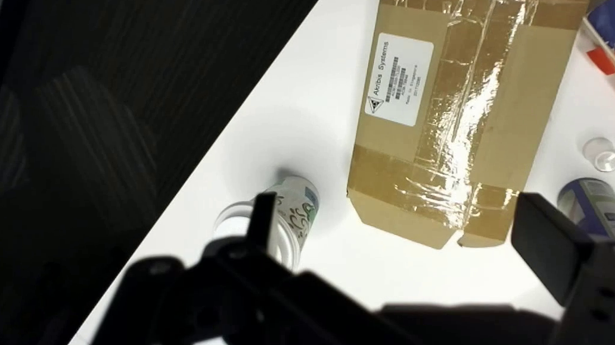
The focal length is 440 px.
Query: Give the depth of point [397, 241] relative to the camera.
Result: 51.5 centimetres from the camera.
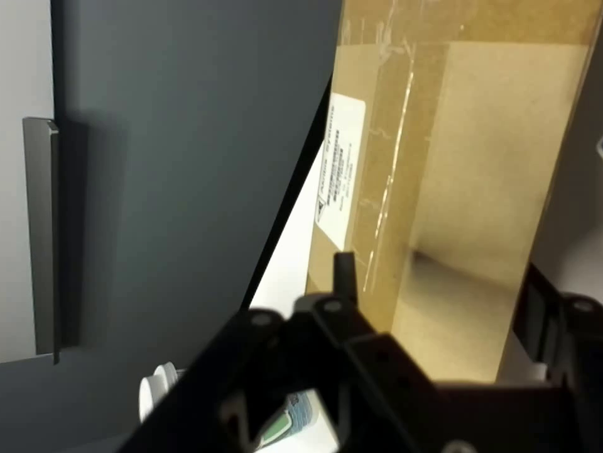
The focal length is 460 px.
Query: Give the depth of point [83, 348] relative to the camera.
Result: 214.5 centimetres from the camera.
